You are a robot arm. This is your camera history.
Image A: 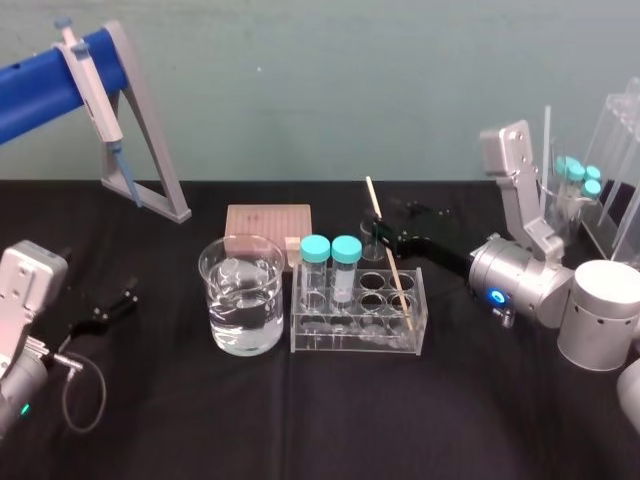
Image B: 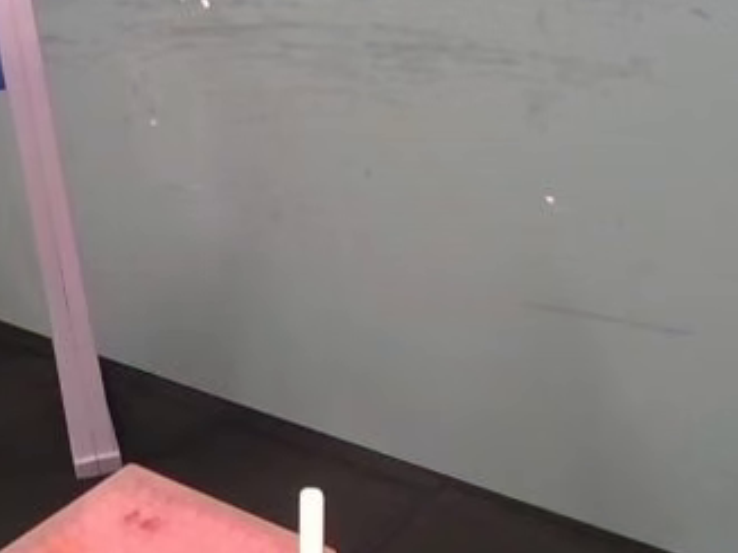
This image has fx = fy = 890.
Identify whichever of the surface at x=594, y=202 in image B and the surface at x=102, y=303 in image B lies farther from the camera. The surface at x=102, y=303 in image B
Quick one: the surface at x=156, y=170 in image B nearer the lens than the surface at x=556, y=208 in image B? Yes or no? No
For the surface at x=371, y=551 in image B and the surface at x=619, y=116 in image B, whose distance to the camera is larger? The surface at x=619, y=116 in image B
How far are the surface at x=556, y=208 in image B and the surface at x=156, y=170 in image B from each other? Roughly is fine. 16 inches
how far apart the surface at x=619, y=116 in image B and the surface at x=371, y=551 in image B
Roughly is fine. 15 inches
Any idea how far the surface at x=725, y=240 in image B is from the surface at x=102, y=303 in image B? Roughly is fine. 27 inches
